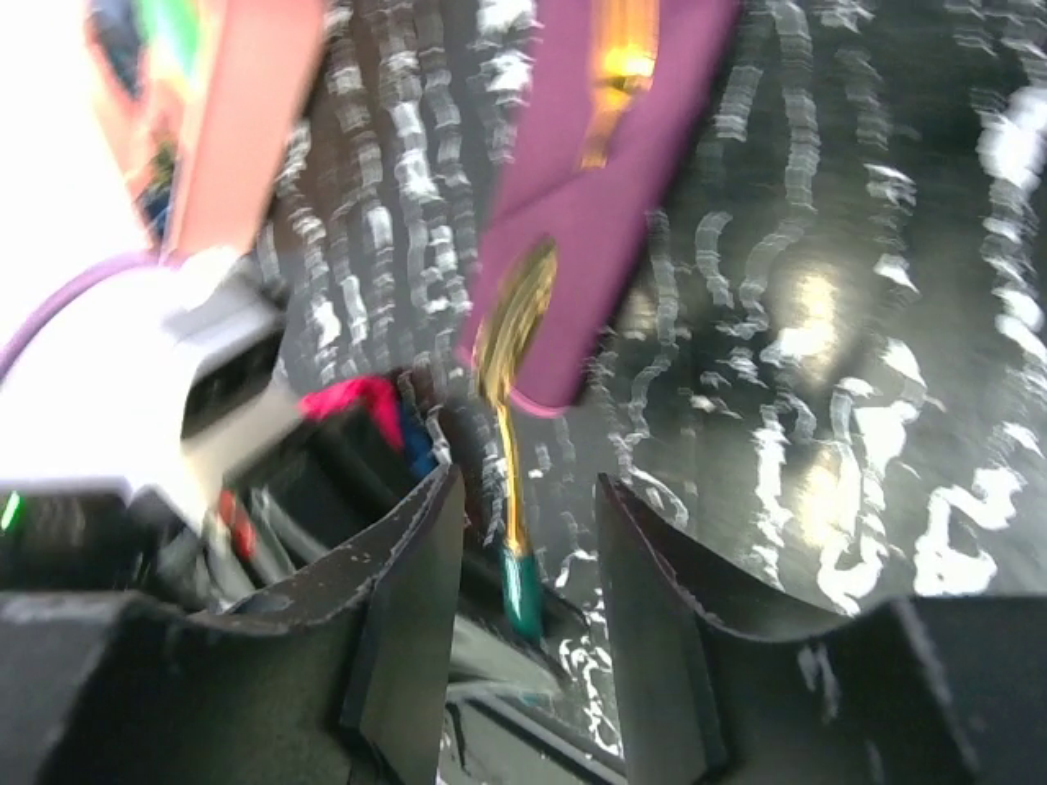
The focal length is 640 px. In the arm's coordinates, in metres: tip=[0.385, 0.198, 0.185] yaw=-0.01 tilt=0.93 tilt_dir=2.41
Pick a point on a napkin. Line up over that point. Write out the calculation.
Napkin: pixel (591, 211)
Spot straight below the gripper: (822, 354)
Gap right in the image ≈ -0.103 m
Gap up in the image ≈ 0.056 m
Image right, in the arm's axes = (cos(yaw), sin(yaw)) = (cos(-0.01), sin(-0.01)) = (1.000, -0.010)
Image up, in the arm's axes = (-sin(yaw), cos(yaw)) = (0.010, 1.000)
Move = gap right × image right + gap up × image up = -0.103 × (1.000, -0.010) + 0.056 × (0.010, 1.000) = (-0.102, 0.057) m
Target = tip + move = (0.385, 0.198) + (-0.102, 0.057) = (0.283, 0.255) m
Distance to move = √((-0.102)² + 0.057²) = 0.117 m
Lined up before the move (within 0.02 m)? 0.117 ≥ 0.02, so no
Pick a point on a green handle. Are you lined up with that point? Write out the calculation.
Green handle: pixel (521, 584)
Spot straight below the gripper: (822, 354)
Gap right in the image ≈ -0.047 m
Gap up in the image ≈ -0.070 m
Image right, in the arm's axes = (cos(yaw), sin(yaw)) = (cos(-0.01), sin(-0.01)) = (1.000, -0.010)
Image up, in the arm's axes = (-sin(yaw), cos(yaw)) = (0.010, 1.000)
Move = gap right × image right + gap up × image up = -0.047 × (1.000, -0.010) + (-0.070) × (0.010, 1.000) = (-0.048, -0.070) m
Target = tip + move = (0.385, 0.198) + (-0.048, -0.070) = (0.337, 0.128) m
Distance to move = √((-0.048)² + (-0.070)²) = 0.085 m
Lined up (within 0.02 m)? 0.085 ≥ 0.02, so no
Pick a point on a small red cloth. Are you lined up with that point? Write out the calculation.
Small red cloth: pixel (377, 391)
Spot straight below the gripper: (822, 354)
Gap right in the image ≈ -0.316 m
Gap up in the image ≈ -0.077 m
Image right, in the arm's axes = (cos(yaw), sin(yaw)) = (cos(-0.01), sin(-0.01)) = (1.000, -0.010)
Image up, in the arm's axes = (-sin(yaw), cos(yaw)) = (0.010, 1.000)
Move = gap right × image right + gap up × image up = -0.316 × (1.000, -0.010) + (-0.077) × (0.010, 1.000) = (-0.317, -0.074) m
Target = tip + move = (0.385, 0.198) + (-0.317, -0.074) = (0.068, 0.124) m
Distance to move = √((-0.317)² + (-0.074)²) = 0.326 m
Lined up (within 0.02 m)? 0.326 ≥ 0.02, so no
